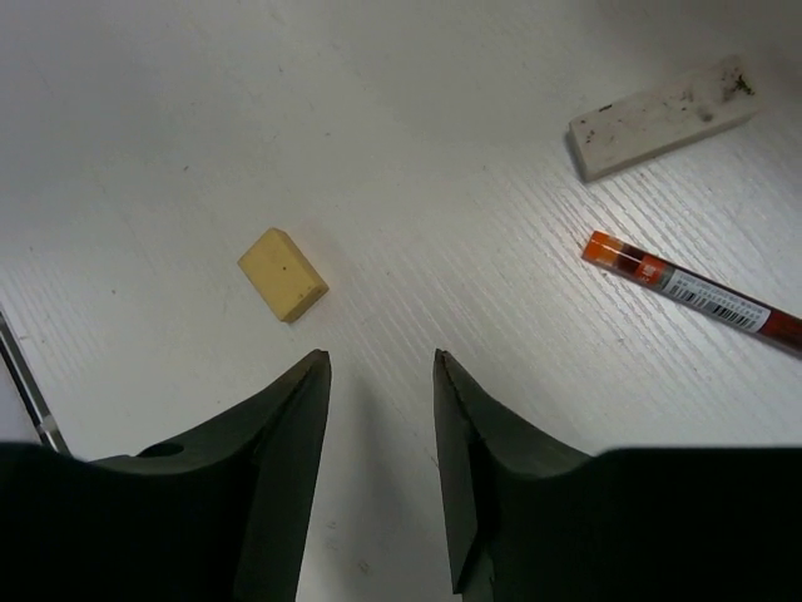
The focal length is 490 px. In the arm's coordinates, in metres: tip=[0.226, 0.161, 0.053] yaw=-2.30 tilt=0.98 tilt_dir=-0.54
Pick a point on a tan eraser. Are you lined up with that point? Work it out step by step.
Tan eraser: at (285, 275)
Spot straight below the gripper: (415, 358)
Offset right in the picture ≈ -0.051 m
Offset up in the picture ≈ 0.033 m
Picture right, in the arm's axes = (cos(yaw), sin(yaw)) = (cos(-2.30), sin(-2.30)) = (-0.666, -0.746)
Picture up, in the arm's axes = (-sin(yaw), cos(yaw)) = (0.746, -0.666)
Move = offset right · picture right + offset up · picture up = -0.051 · (-0.666, -0.746) + 0.033 · (0.746, -0.666) = (0.059, 0.016) m
New position = tip + move = (0.226, 0.161) + (0.059, 0.016) = (0.285, 0.177) m
Length of the move = √(0.059² + 0.016²) = 0.061 m
Lined up (within 0.02 m)? 0.061 ≥ 0.02, so no
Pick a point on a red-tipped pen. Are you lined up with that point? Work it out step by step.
Red-tipped pen: at (696, 295)
Spot straight below the gripper: (415, 358)
Offset right in the picture ≈ 0.096 m
Offset up in the picture ≈ 0.022 m
Picture right, in the arm's axes = (cos(yaw), sin(yaw)) = (cos(-2.30), sin(-2.30)) = (-0.666, -0.746)
Picture up, in the arm's axes = (-sin(yaw), cos(yaw)) = (0.746, -0.666)
Move = offset right · picture right + offset up · picture up = 0.096 · (-0.666, -0.746) + 0.022 · (0.746, -0.666) = (-0.048, -0.086) m
New position = tip + move = (0.226, 0.161) + (-0.048, -0.086) = (0.178, 0.075) m
Length of the move = √((-0.048)² + (-0.086)²) = 0.098 m
Lined up (within 0.02 m)? 0.098 ≥ 0.02, so no
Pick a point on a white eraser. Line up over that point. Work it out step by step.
White eraser: at (663, 116)
Spot straight below the gripper: (415, 358)
Offset right in the picture ≈ 0.087 m
Offset up in the picture ≈ 0.080 m
Picture right, in the arm's axes = (cos(yaw), sin(yaw)) = (cos(-2.30), sin(-2.30)) = (-0.666, -0.746)
Picture up, in the arm's axes = (-sin(yaw), cos(yaw)) = (0.746, -0.666)
Move = offset right · picture right + offset up · picture up = 0.087 · (-0.666, -0.746) + 0.080 · (0.746, -0.666) = (0.002, -0.118) m
New position = tip + move = (0.226, 0.161) + (0.002, -0.118) = (0.228, 0.043) m
Length of the move = √(0.002² + (-0.118)²) = 0.118 m
Lined up before the move (within 0.02 m)? 0.118 ≥ 0.02, so no
